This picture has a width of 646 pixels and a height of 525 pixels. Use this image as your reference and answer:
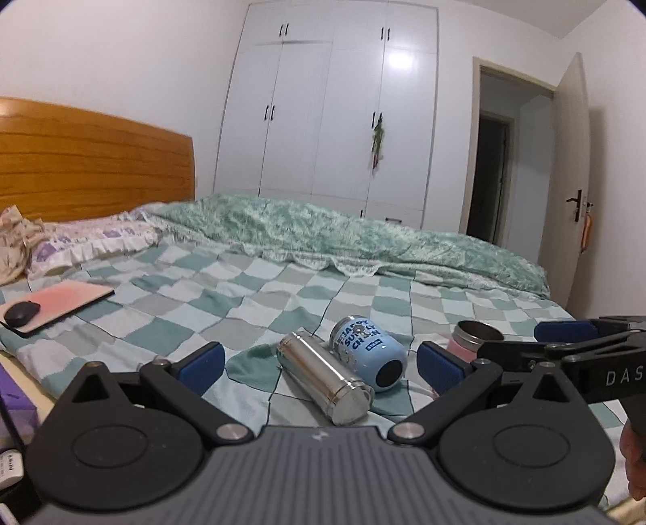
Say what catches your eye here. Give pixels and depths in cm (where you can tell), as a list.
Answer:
- black mouse (21, 314)
- smooth blue cup (368, 353): 38.7 cm
- brushed steel flask (323, 378): 34.3 cm
- checked cotton bedspread (250, 291): 73.2 cm
- crumpled green quilt (363, 234): 116.0 cm

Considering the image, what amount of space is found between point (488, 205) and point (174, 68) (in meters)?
3.58

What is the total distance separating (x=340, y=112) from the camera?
207.4 centimetres

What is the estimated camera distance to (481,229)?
3.47 metres

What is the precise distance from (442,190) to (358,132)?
2.486 feet

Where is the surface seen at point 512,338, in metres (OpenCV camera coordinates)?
(0.454, 0.165, 0.612)

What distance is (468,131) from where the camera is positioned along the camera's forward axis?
1.92 metres

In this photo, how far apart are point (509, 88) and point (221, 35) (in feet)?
10.00

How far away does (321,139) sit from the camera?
7.039 ft

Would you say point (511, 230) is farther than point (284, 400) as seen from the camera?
Yes

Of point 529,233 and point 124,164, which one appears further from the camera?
point 529,233

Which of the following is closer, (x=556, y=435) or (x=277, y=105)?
(x=556, y=435)

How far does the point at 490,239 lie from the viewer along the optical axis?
3261 mm

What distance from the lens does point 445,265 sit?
102.6 centimetres

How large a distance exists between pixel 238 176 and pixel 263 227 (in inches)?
53.87

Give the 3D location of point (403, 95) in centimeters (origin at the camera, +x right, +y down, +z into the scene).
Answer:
(60.2, -131.6, 195.5)

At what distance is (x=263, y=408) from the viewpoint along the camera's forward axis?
12.60 inches

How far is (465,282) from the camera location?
982mm
